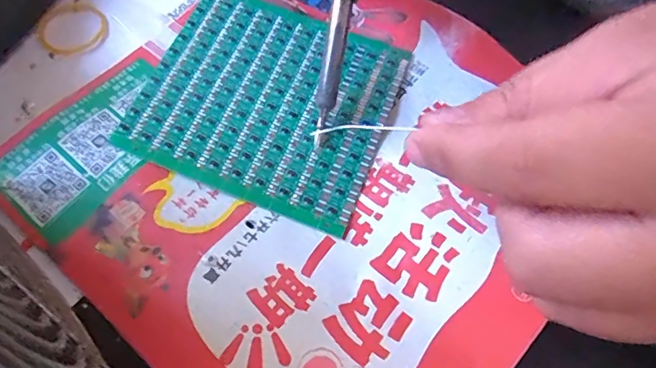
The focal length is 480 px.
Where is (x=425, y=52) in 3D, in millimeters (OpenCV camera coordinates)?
(44, -60, 223)

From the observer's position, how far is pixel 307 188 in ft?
0.62

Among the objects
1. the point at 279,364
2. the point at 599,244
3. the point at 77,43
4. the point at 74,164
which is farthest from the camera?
the point at 77,43

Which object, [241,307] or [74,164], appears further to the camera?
[74,164]

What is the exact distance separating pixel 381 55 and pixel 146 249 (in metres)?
0.13

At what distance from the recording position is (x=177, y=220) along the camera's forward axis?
0.589 ft

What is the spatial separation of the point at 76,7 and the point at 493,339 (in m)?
0.23

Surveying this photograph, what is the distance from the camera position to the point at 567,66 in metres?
0.14

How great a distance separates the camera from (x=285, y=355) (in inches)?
6.31

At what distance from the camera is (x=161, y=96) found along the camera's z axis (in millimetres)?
199

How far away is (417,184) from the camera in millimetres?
193

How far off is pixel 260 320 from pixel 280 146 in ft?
0.23

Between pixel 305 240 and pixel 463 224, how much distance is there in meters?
0.06

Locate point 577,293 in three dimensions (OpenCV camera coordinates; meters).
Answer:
(0.063, 0.028, 0.128)

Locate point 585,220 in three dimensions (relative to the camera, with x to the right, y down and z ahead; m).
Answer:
(0.061, 0.009, 0.120)

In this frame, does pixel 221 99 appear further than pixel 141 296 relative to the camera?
Yes

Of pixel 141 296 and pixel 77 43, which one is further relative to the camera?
pixel 77 43

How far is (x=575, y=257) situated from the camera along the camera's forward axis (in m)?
0.12

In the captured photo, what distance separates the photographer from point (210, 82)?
205 millimetres

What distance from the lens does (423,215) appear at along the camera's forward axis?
0.612 feet

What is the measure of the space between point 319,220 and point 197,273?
49mm

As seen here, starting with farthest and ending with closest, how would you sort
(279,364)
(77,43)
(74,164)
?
(77,43), (74,164), (279,364)
